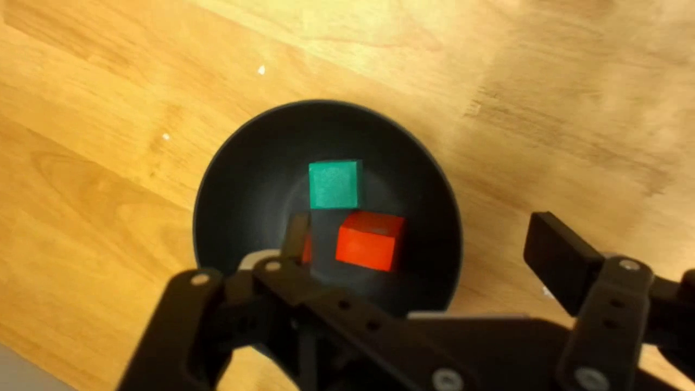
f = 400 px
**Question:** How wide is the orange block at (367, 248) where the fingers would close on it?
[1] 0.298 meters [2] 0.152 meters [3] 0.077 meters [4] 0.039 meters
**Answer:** [4]

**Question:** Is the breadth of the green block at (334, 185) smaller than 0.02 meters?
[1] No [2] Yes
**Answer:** [1]

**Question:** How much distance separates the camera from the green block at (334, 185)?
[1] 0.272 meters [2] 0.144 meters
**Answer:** [1]

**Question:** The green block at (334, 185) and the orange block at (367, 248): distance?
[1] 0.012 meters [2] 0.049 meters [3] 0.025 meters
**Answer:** [2]

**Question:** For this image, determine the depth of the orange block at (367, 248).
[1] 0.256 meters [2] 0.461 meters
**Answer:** [1]

